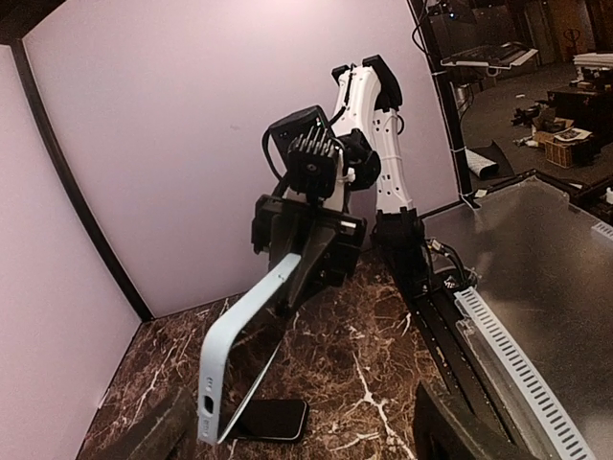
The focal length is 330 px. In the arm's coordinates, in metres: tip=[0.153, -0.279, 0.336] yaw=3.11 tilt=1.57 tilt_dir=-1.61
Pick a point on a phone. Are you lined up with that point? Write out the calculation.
Phone: at (269, 421)
Going straight down, the gripper lands: below the picture
Offset right in the picture ≈ -0.173 m
Offset up in the picture ≈ 0.225 m
Picture right, in the arm's axes = (cos(yaw), sin(yaw)) = (cos(3.11), sin(3.11)) = (-1.000, 0.032)
Picture up, in the arm's axes = (-sin(yaw), cos(yaw)) = (-0.032, -1.000)
Move = offset right × picture right + offset up × picture up = -0.173 × (-1.000, 0.032) + 0.225 × (-0.032, -1.000) = (0.166, -0.231) m
New position = tip + move = (0.153, -0.279) + (0.166, -0.231) = (0.319, -0.510) m
Distance to move = √(0.166² + (-0.231)²) = 0.284 m
Lined up (within 0.02 m)? 0.284 ≥ 0.02, so no
